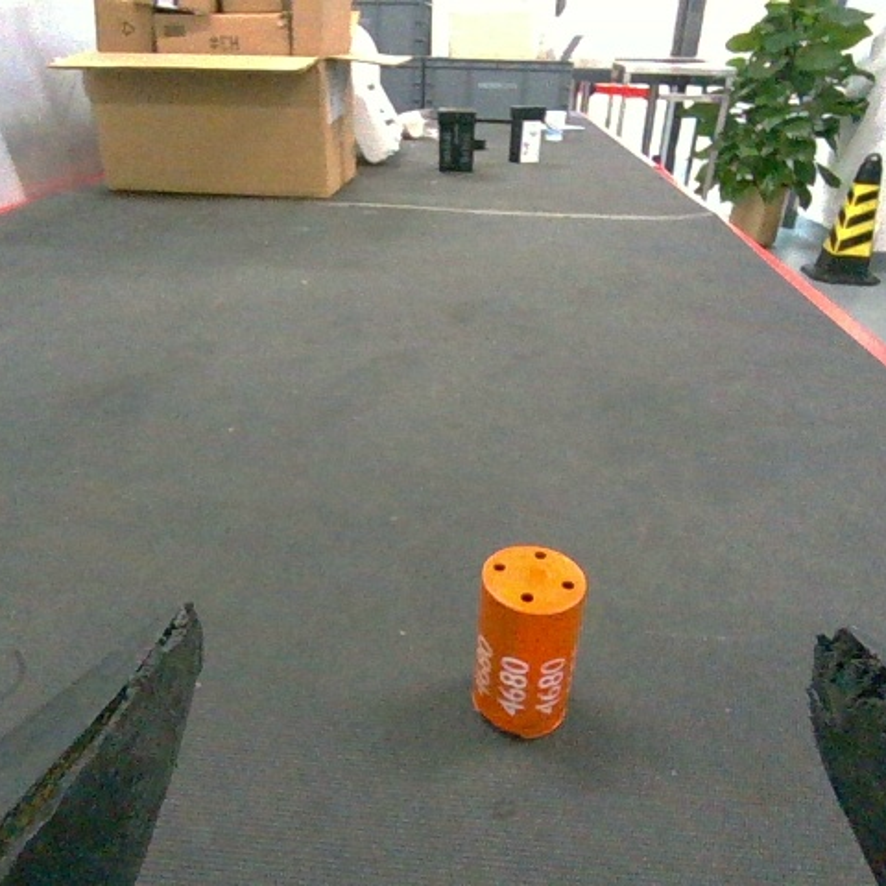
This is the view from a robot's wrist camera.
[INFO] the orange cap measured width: 43mm
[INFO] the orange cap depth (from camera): 307mm
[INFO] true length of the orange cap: 88mm
